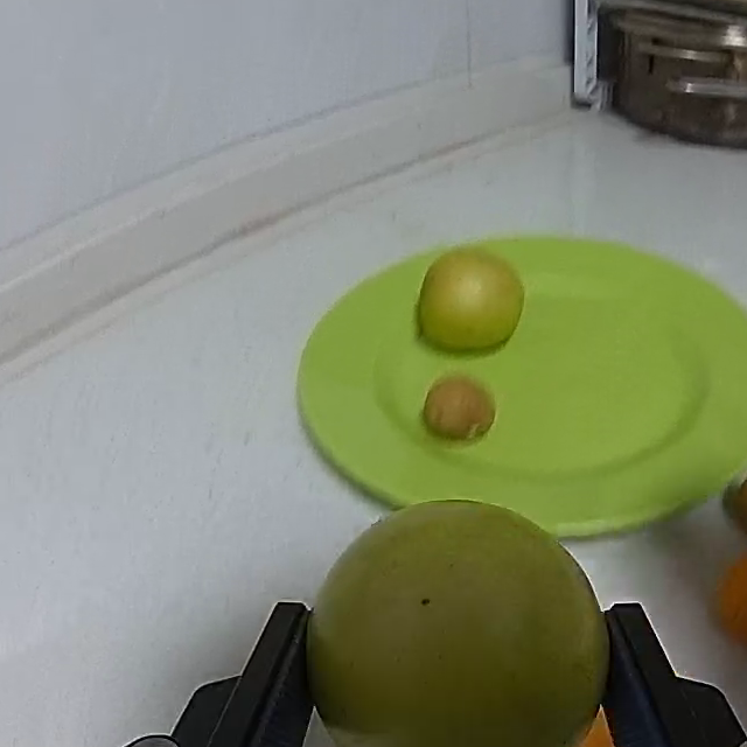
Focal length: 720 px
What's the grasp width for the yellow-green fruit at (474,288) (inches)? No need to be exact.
2 in
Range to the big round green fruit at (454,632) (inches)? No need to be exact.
4 in
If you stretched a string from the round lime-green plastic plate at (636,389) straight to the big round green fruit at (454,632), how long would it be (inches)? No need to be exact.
10 in
